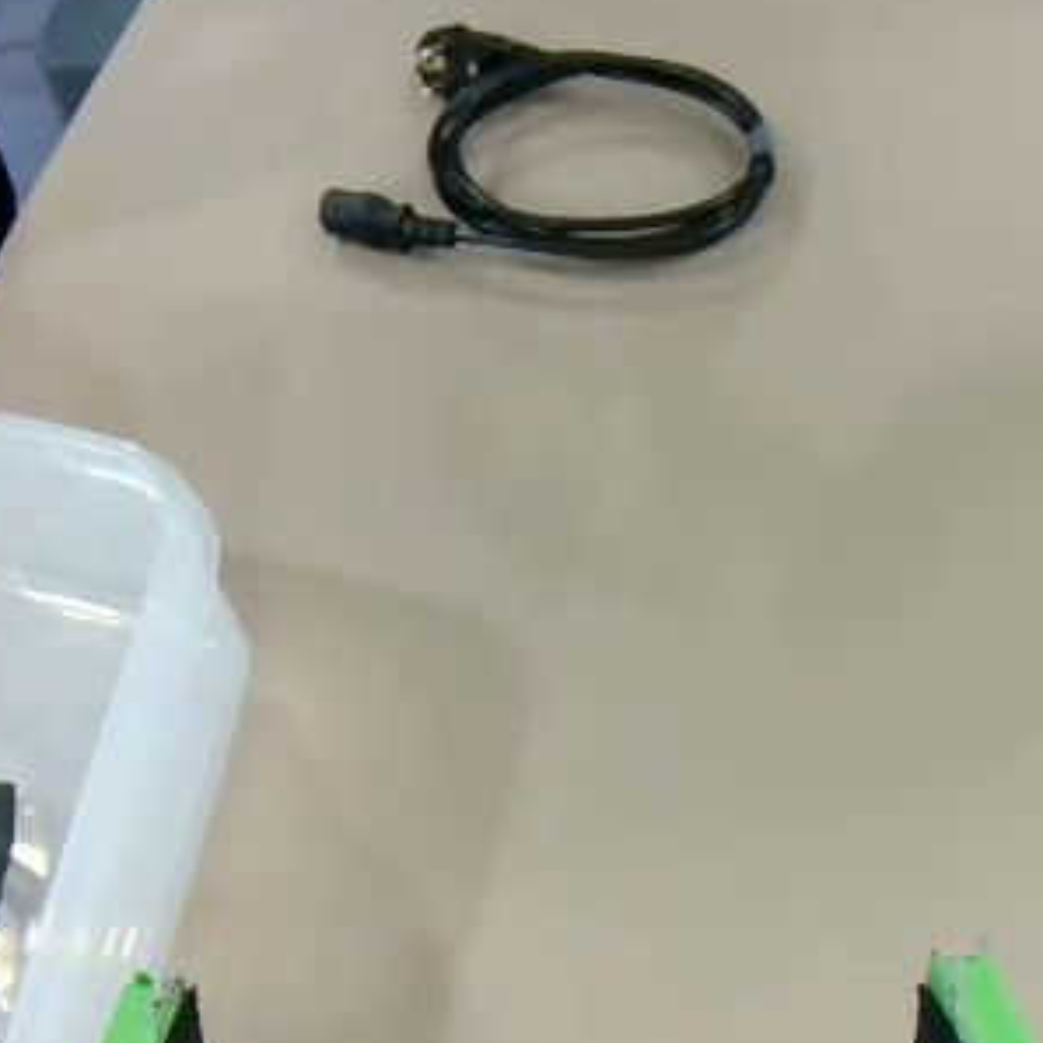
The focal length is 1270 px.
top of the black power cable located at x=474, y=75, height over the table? about 1.9 cm
